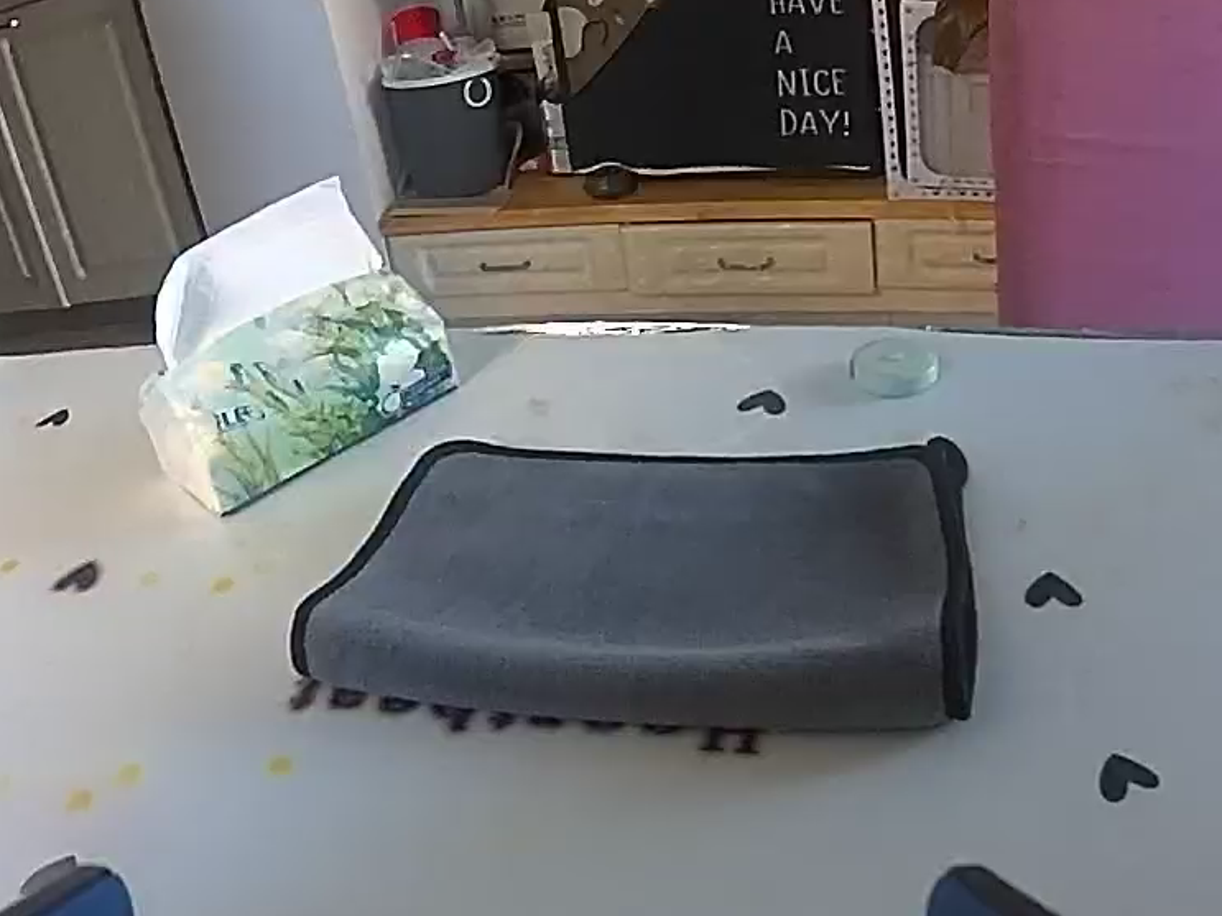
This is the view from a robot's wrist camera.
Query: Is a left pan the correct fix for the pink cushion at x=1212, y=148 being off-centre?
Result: No.
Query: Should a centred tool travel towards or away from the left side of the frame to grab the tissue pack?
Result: Towards.
